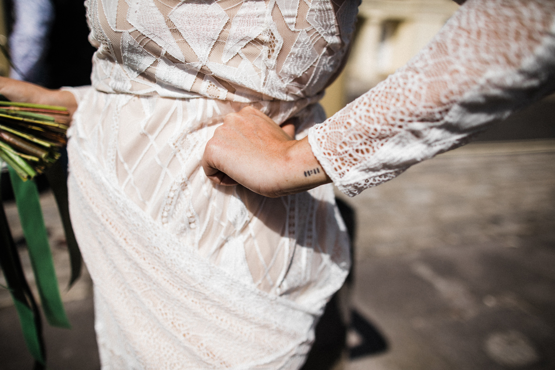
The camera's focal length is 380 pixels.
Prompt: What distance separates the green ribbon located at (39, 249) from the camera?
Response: around 476 millimetres

